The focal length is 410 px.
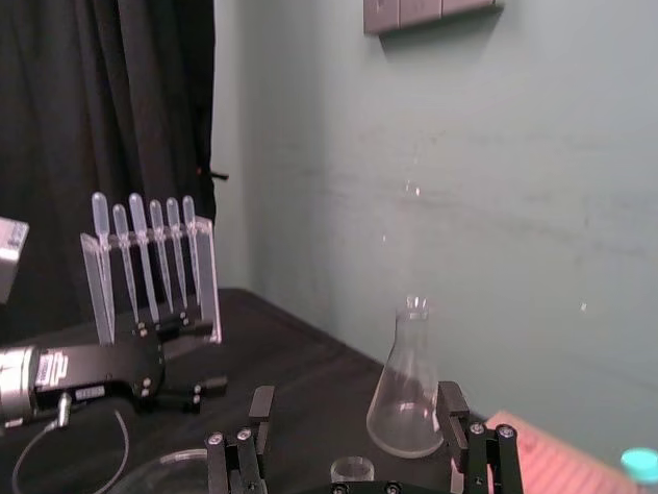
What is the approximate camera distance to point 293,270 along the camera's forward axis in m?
1.19

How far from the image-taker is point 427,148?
0.79 meters

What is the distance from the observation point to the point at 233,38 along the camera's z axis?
1271 millimetres

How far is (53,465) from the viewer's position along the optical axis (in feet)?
1.35

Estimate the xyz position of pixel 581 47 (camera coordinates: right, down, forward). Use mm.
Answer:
(353, -279, 569)

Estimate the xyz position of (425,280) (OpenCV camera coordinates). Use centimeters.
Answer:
(19.6, 6.9, 83.3)

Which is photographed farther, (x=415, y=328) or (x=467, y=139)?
(x=467, y=139)

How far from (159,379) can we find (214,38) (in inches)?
37.00

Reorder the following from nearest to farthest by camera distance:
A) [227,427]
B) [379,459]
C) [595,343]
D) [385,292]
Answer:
1. [379,459]
2. [227,427]
3. [595,343]
4. [385,292]

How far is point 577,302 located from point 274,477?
503 millimetres

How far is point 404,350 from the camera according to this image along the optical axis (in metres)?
0.41

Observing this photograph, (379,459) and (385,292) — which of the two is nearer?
(379,459)

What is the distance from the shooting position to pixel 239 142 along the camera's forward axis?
1.32m

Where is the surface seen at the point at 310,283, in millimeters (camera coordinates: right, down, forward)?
(-50, 103, 1137)

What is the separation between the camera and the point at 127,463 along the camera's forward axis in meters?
0.42

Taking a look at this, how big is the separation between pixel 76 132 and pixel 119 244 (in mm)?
618

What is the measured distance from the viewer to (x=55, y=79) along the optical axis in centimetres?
97.2

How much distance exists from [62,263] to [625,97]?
126.1cm

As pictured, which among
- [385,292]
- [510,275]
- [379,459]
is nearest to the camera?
[379,459]

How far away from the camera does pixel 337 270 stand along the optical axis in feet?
3.42

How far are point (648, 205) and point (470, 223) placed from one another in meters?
0.26

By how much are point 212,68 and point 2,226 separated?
0.91m

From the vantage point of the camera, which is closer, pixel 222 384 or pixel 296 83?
pixel 222 384
